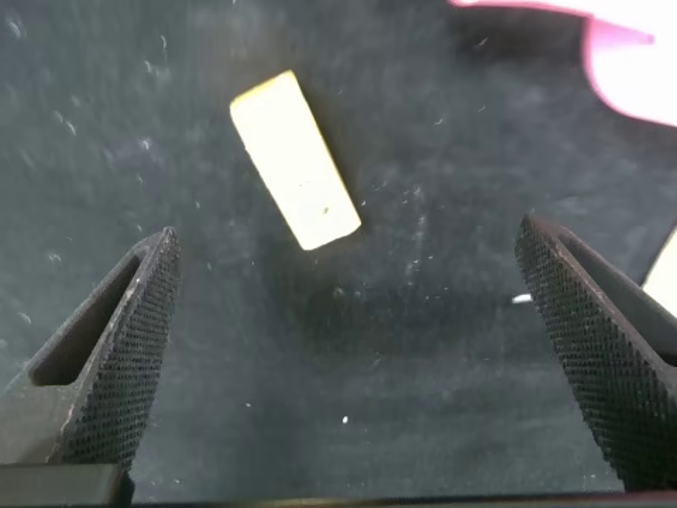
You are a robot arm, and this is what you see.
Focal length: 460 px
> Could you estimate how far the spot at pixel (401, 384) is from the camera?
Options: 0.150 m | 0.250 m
0.250 m
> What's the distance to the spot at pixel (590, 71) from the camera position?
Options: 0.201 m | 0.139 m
0.201 m
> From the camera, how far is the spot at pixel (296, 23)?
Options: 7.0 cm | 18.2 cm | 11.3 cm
18.2 cm
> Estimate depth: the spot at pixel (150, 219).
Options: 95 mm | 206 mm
206 mm
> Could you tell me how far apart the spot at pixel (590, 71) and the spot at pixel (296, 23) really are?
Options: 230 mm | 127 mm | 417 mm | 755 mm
127 mm
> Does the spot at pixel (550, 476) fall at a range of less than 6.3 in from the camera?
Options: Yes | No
No
